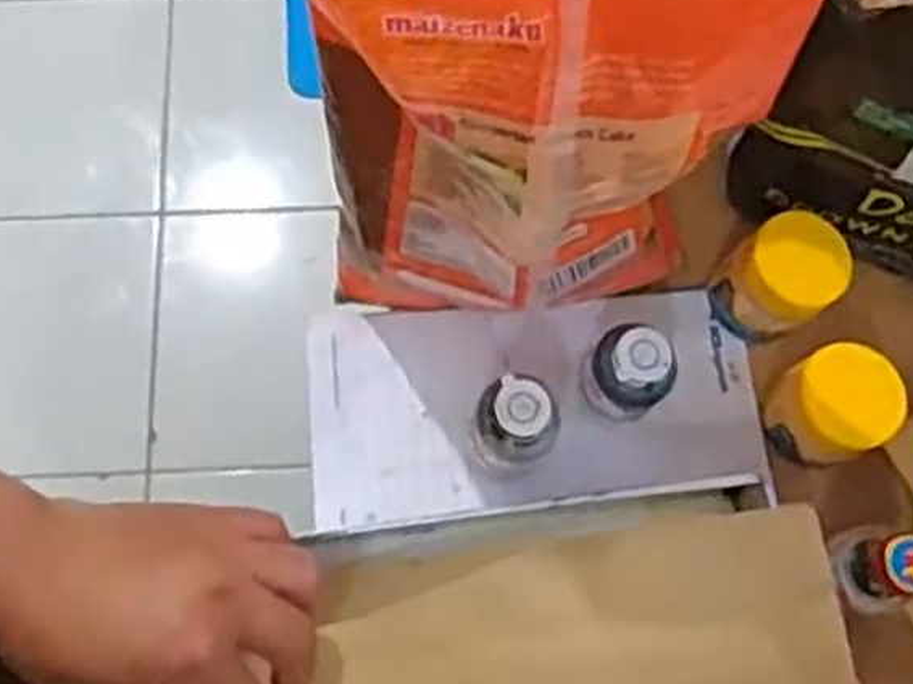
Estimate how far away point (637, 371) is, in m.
0.497
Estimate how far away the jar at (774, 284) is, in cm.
53.7
